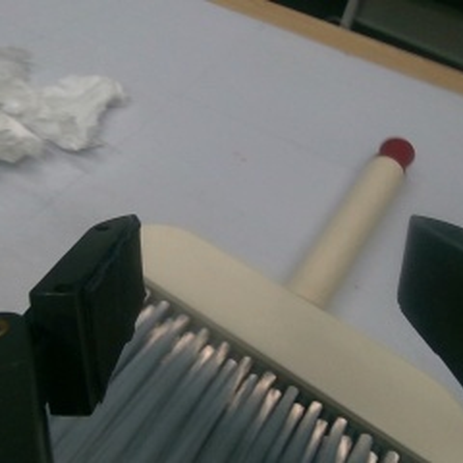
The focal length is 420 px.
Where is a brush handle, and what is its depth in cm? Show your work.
Location: (325, 265)
Endpoints: (337, 209), (371, 231)
Apparent size = sqrt((371 - 337)^2 + (231 - 209)^2) = 40 px
Physical size ≈ 2.1 cm
Depth = focal length * physical size / apparent size = 420 * 2.1 / 40 = 22.1 cm
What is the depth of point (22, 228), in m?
0.20
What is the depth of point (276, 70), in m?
0.33
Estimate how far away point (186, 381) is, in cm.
14.7
